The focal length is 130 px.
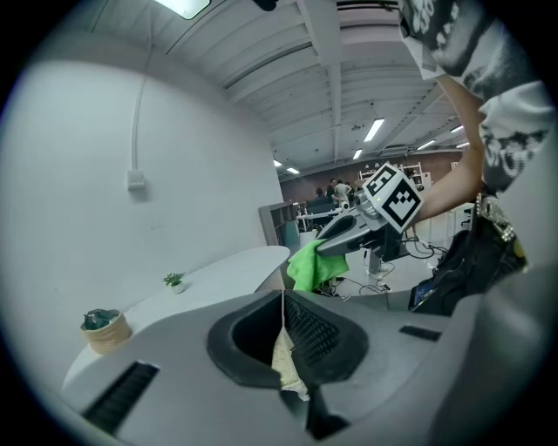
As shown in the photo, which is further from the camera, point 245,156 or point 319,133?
point 319,133

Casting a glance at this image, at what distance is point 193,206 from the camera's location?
0.785 meters

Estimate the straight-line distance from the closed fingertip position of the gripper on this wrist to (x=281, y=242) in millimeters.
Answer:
1547

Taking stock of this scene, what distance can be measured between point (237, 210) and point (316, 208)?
9.904 feet

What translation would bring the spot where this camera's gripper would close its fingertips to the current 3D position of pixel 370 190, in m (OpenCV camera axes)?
(0.138, -0.106, 0.074)

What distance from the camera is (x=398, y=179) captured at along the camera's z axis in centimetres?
13.6

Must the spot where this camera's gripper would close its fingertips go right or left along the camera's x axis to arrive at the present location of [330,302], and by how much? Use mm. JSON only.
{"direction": "right", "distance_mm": 26}

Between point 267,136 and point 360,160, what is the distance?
462.9 centimetres

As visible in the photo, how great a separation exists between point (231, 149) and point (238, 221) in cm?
75.8

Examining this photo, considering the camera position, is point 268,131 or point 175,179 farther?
point 268,131

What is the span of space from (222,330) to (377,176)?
26.7 cm

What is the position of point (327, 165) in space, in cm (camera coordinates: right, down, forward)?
(195.8, -236.7, 500.0)

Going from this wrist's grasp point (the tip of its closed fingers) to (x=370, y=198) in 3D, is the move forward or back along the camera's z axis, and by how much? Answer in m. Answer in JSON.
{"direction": "forward", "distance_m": 0.065}

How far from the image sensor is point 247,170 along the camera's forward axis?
142.3 centimetres

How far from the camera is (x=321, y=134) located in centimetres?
305.2

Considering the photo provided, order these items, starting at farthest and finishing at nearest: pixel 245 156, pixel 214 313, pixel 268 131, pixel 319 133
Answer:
pixel 319 133, pixel 268 131, pixel 245 156, pixel 214 313

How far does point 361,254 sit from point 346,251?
2.681 m

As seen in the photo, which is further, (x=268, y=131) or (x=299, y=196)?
(x=299, y=196)

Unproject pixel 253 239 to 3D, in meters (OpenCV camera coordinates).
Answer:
(-0.276, 0.176, 1.337)

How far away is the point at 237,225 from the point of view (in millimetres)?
1164

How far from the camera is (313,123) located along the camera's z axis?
2.410 metres

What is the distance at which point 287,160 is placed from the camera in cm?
455.1

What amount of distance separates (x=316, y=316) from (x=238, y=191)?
1.299 metres

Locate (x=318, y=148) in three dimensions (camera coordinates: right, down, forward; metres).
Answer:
(1.283, -2.478, 3.918)

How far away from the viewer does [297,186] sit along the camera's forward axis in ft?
17.079

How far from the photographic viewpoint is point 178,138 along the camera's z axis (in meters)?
0.687

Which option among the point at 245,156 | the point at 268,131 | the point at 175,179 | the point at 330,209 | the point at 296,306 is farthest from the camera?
the point at 330,209
